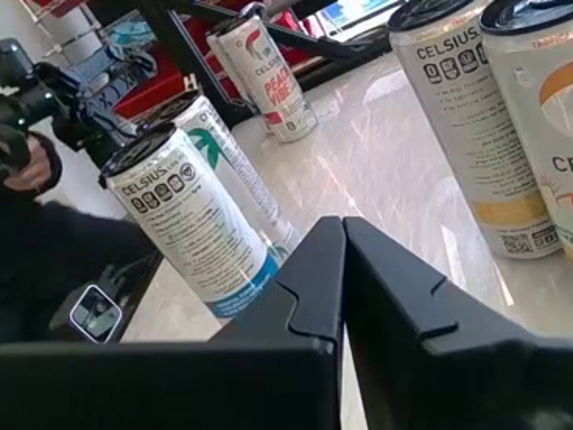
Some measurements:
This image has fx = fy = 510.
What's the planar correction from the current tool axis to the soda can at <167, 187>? The gripper should go 9.0 cm left and 7.1 cm down.
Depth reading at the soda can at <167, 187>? 30.2 cm from the camera.
